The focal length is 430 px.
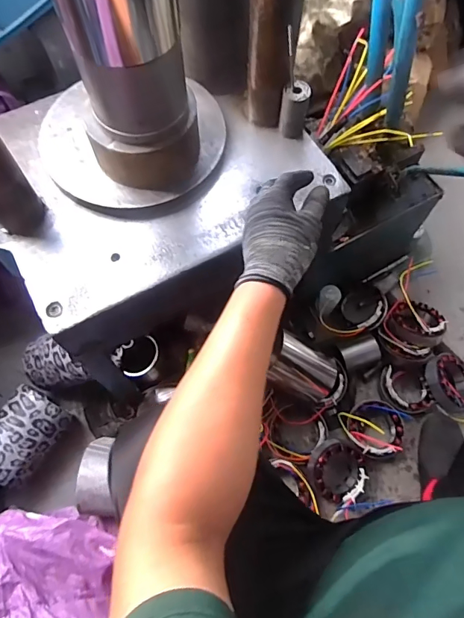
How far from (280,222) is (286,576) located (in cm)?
37.4

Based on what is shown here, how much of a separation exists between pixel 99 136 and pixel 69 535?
1.795 ft

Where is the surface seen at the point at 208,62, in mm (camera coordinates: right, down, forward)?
(-35, -364, 643)

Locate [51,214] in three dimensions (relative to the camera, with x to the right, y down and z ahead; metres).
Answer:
(-0.253, -0.132, 0.611)

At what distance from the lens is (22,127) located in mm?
662

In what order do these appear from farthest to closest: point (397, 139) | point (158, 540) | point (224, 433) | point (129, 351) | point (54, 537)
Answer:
point (129, 351) → point (397, 139) → point (54, 537) → point (224, 433) → point (158, 540)

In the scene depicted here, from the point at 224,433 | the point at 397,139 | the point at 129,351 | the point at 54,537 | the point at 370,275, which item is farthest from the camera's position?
the point at 370,275

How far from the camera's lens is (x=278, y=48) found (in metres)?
0.56

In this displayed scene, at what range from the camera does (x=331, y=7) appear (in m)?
0.74

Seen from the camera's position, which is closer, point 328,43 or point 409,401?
point 328,43

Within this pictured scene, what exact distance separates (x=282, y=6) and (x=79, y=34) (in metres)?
0.24

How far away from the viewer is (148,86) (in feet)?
1.65

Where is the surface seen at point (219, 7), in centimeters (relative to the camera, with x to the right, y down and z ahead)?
(-1.6, -38.7, 55.7)

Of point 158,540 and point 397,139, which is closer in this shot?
point 158,540

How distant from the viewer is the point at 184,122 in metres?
0.55

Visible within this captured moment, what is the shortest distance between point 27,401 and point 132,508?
21.54 inches

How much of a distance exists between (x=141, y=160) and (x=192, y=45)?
0.729 ft

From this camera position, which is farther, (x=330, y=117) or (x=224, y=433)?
(x=330, y=117)

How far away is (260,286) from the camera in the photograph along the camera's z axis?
44.4 centimetres

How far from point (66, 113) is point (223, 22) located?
25.8cm

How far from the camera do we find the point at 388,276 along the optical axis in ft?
3.42

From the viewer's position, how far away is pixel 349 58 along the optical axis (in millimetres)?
732

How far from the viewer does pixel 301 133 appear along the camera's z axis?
2.151ft
